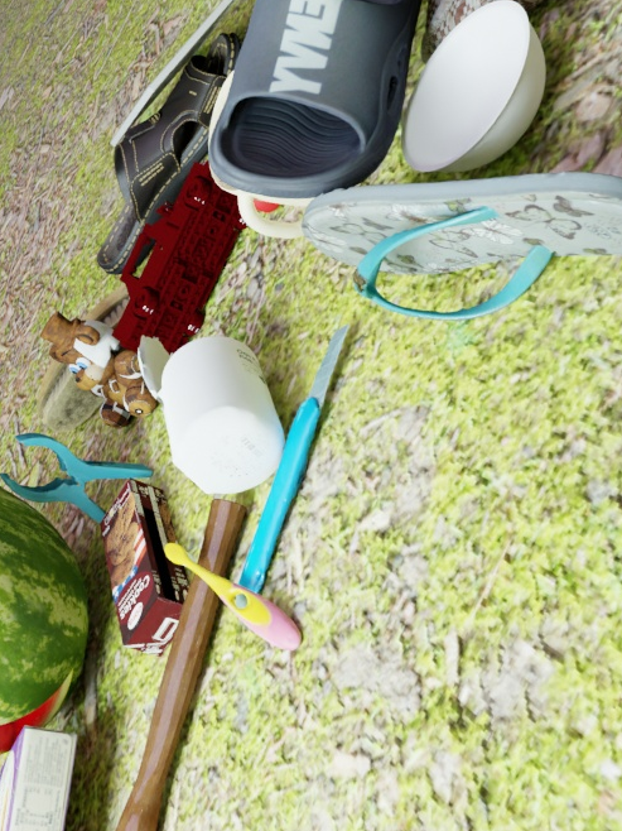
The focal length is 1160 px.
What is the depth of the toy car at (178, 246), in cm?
99.1
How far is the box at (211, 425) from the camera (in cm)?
83.8
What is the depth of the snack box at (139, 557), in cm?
88.5
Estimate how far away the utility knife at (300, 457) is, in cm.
76.5
